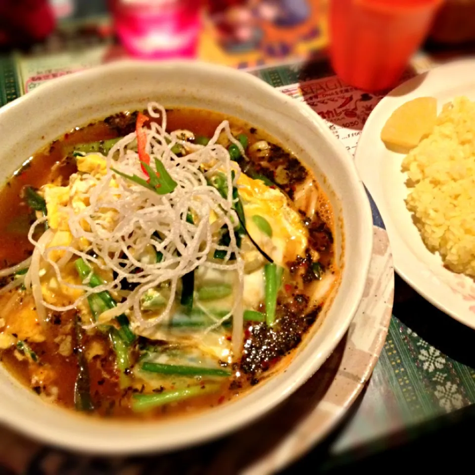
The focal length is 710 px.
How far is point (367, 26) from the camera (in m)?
0.460
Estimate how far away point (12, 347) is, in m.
0.350
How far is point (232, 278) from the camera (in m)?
0.355
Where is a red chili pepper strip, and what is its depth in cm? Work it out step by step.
Location: (142, 141)
Edges: (139, 112), (149, 177)
Apparent span = √((149 - 139)² + (177 - 112)²) = 66 px
Real span ≈ 3.5 cm
Distance = focal length × real span / apparent span = 710 × 3.5 / 66 = 37.7 cm
